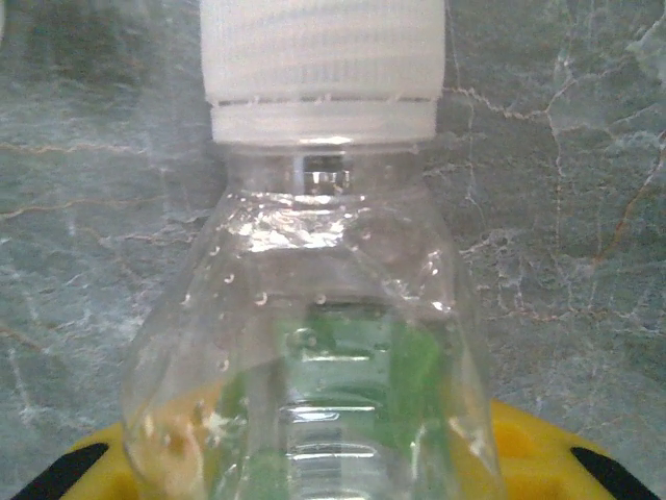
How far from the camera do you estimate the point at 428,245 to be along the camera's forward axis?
10.0 centimetres

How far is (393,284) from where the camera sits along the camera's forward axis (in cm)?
9.5

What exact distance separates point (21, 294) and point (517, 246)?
126 mm

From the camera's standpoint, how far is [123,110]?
9.0 cm

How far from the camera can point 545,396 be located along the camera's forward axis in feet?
0.391

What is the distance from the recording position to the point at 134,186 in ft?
0.310

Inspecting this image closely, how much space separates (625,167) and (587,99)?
21 millimetres

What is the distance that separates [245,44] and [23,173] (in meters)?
0.061

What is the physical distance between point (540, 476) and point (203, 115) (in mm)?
92

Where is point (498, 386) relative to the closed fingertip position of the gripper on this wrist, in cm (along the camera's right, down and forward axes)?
(4.6, 0.5, 2.4)

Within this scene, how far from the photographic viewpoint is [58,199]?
9.4cm

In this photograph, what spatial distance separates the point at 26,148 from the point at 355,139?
0.074 metres

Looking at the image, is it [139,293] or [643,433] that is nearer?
[139,293]

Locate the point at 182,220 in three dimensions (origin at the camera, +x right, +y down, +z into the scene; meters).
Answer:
(-0.037, -0.006, 0.097)

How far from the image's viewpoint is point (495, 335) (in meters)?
0.112

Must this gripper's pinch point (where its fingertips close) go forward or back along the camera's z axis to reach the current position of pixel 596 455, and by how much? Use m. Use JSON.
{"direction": "back", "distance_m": 0.032}

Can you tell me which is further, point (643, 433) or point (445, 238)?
point (643, 433)

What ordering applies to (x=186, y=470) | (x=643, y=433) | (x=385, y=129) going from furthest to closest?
(x=643, y=433)
(x=385, y=129)
(x=186, y=470)

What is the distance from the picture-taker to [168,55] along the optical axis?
0.286ft

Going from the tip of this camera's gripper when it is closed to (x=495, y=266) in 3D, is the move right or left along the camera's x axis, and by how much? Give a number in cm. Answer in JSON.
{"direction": "right", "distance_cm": 4.1}

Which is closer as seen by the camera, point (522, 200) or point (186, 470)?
point (186, 470)

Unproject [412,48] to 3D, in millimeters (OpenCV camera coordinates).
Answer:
(15, -39, 80)

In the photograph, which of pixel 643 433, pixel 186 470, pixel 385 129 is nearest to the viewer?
pixel 186 470

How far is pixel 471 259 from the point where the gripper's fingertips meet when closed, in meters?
0.048

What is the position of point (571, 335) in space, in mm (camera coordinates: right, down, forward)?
(66, 25, 114)

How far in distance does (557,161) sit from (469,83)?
1.17 inches

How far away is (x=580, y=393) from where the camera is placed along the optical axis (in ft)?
0.393
